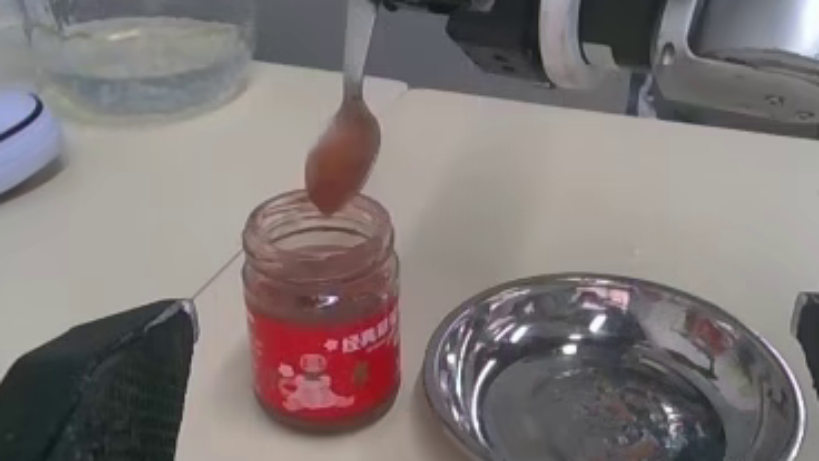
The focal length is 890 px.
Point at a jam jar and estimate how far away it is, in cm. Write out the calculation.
Location: (323, 270)
Edges: (318, 211), (324, 430)
Size in pixels = √((324 - 318)² + (430 - 211)²) = 219 px
True size ≈ 8.3 cm
Depth = focal length · true size / size in pixels = 890 · 8.3 / 219 = 33.7 cm
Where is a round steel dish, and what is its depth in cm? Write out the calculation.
Location: (619, 397)
Edges: (426, 364), (801, 427)
Size in pixels = √((801 - 426)² + (427 - 364)²) = 380 px
True size ≈ 13.9 cm
Depth = focal length · true size / size in pixels = 890 · 13.9 / 380 = 32.6 cm
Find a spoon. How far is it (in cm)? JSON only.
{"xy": [343, 154], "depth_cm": 31.2}
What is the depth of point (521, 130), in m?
0.609
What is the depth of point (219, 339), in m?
0.394
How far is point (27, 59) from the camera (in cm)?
62.7
